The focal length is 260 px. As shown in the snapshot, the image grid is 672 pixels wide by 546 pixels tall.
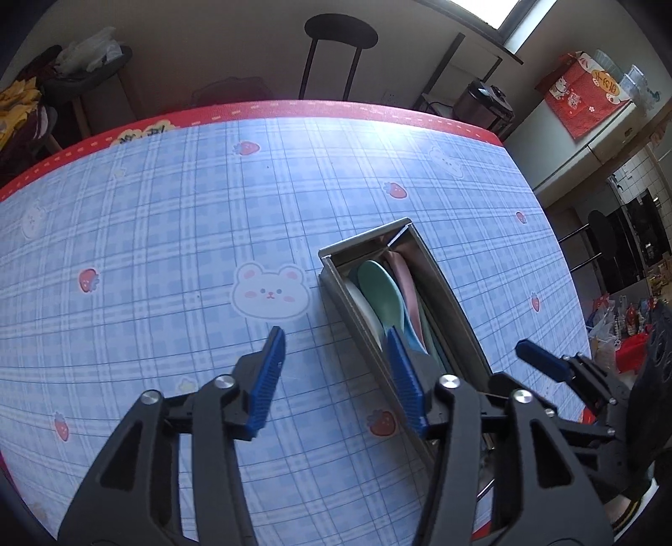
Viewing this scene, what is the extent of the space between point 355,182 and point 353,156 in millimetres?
44

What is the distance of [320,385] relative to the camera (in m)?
0.195

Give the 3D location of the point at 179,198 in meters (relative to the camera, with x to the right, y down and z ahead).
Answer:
(-0.156, -0.072, 0.218)

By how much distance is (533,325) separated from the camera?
28.5 centimetres

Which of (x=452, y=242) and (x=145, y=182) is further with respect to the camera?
(x=452, y=242)

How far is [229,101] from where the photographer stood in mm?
822

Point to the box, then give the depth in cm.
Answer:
[366,240], 21.2 cm

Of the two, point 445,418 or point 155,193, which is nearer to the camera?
point 445,418

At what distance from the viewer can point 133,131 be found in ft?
0.751

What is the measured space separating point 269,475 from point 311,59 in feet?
3.528

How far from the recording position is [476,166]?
0.379 m

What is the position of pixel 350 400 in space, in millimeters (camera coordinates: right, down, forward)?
(12, 108, 196)

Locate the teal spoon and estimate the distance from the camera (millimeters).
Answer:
(378, 290), 203 millimeters

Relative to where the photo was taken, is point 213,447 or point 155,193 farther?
point 155,193

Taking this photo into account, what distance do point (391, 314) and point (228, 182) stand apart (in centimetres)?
20.1

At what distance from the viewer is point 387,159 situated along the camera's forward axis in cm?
31.3

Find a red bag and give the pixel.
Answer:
(584, 97)

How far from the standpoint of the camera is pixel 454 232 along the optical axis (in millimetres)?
297

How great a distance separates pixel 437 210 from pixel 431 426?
28.9cm

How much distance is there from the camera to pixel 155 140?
0.766 ft
